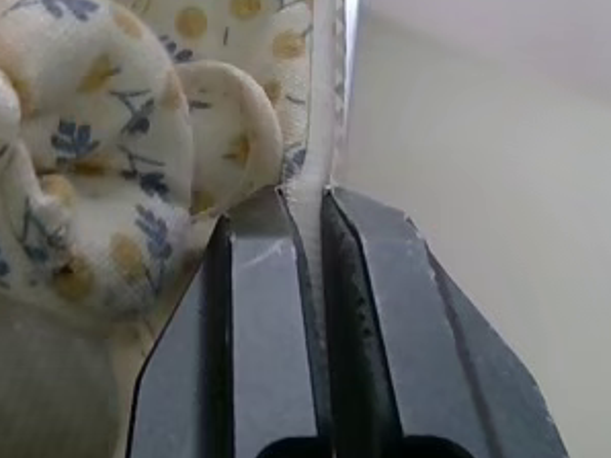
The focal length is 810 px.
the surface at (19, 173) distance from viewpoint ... 0.08 meters.
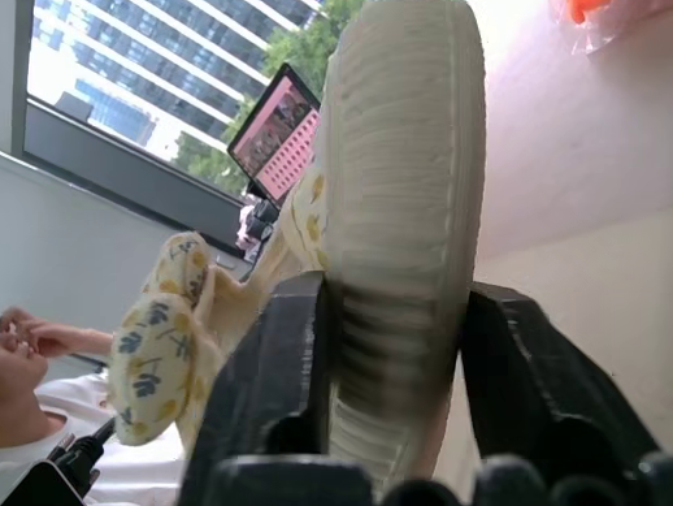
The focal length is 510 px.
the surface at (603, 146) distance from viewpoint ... 0.30 meters.
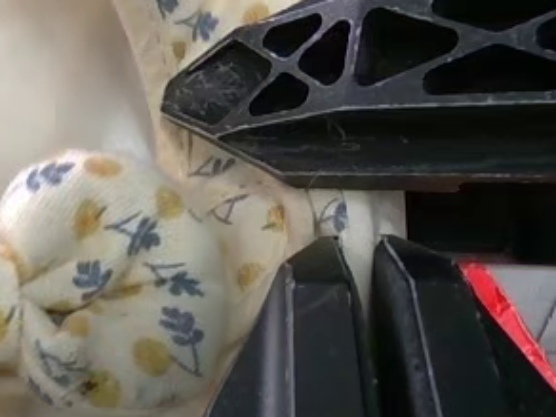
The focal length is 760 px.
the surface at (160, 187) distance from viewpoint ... 0.10 meters.
